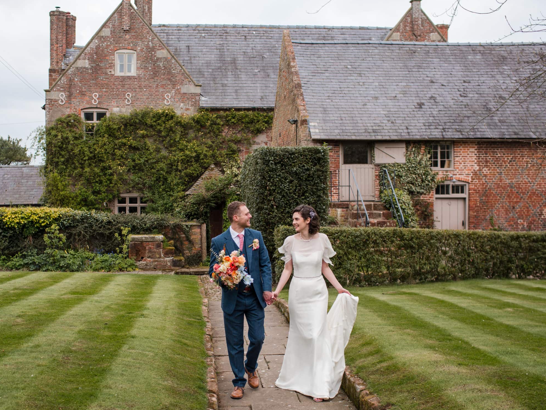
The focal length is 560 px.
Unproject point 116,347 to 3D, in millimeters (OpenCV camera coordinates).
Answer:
(-1876, 1708, 6619)

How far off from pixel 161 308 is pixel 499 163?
16.2 meters

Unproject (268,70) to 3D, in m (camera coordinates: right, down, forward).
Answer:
(-0.24, -6.72, 27.98)

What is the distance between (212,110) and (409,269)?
14199mm

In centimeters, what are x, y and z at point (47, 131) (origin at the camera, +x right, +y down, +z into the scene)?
(-974, -318, 2396)

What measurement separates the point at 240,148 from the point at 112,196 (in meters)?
6.04

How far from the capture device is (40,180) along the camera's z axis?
3364 centimetres

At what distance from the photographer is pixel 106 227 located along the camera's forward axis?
16.9 metres

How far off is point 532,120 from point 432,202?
17.3ft

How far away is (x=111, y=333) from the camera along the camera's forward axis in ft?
23.8

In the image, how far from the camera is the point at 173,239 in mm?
18008

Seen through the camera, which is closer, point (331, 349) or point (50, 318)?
point (331, 349)

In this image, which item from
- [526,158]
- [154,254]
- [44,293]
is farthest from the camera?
[526,158]

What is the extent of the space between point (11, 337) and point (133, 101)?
19.1 metres

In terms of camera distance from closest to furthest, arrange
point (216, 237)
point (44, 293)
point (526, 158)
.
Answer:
point (216, 237)
point (44, 293)
point (526, 158)

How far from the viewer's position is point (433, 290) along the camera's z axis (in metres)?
12.6

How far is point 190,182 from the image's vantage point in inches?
962

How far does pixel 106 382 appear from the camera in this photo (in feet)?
17.6

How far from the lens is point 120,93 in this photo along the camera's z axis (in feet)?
80.3

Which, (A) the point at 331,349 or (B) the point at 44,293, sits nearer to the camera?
(A) the point at 331,349

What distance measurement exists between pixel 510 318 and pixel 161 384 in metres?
5.81

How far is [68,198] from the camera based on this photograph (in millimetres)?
23488

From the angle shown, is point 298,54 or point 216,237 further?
point 298,54
